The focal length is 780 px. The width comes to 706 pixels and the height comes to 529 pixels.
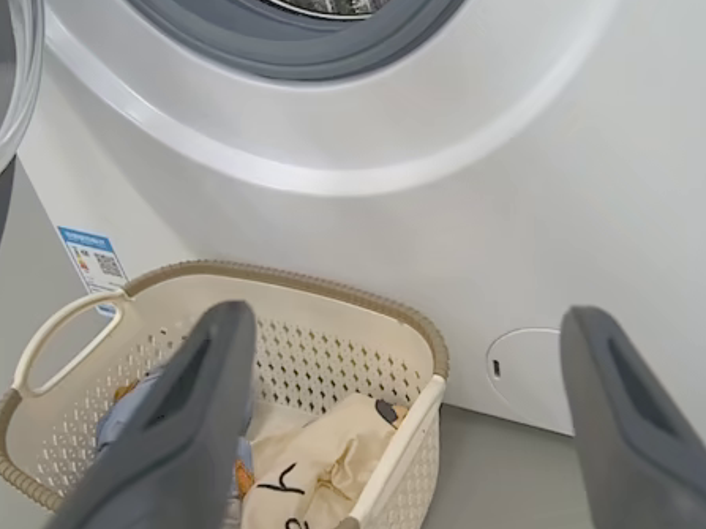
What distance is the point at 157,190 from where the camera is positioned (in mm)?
602

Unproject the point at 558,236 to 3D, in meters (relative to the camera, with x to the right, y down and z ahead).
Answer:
(0.119, -0.017, 0.446)

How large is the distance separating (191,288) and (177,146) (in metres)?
0.12

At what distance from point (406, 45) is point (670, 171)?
0.16 metres

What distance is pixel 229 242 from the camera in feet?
1.97

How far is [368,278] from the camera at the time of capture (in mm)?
552

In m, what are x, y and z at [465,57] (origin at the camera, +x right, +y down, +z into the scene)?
(0.062, -0.115, 0.421)

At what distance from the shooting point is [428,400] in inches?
17.66

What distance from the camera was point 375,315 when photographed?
0.55 metres

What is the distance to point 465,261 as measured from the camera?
494mm

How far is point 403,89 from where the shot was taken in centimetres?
45.6

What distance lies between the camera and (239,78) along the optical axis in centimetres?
51.2

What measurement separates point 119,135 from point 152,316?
0.14 metres

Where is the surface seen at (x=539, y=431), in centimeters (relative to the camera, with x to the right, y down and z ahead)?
(14.0, 12.4, 58.9)

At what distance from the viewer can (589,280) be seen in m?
0.46

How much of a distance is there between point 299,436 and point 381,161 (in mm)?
193
